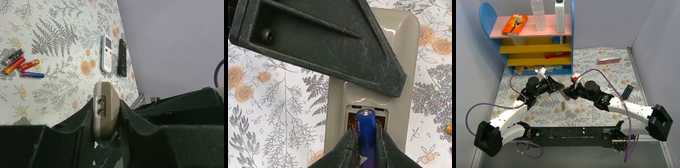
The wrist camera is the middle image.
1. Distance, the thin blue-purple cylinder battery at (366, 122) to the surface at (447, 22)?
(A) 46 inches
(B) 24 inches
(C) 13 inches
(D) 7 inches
C
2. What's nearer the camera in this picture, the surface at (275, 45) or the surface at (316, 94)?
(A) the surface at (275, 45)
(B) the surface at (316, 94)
A
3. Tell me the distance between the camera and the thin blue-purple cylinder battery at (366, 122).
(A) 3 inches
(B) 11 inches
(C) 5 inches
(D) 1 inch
C
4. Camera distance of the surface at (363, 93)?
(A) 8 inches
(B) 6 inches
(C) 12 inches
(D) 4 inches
B
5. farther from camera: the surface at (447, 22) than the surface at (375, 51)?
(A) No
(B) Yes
B
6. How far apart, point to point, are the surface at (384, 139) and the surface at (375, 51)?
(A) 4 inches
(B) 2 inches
B
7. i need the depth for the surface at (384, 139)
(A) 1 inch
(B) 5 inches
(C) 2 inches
B
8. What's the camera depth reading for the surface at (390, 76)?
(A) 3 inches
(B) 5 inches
B
